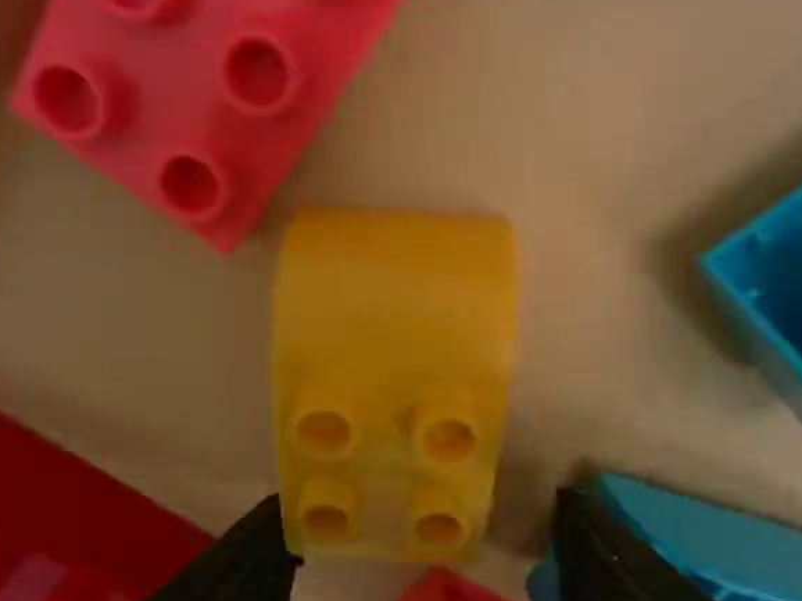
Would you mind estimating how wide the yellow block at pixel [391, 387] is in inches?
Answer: 1.2in.
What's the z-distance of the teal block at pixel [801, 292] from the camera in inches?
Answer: 2.8in.
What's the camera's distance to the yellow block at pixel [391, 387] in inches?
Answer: 2.9in.
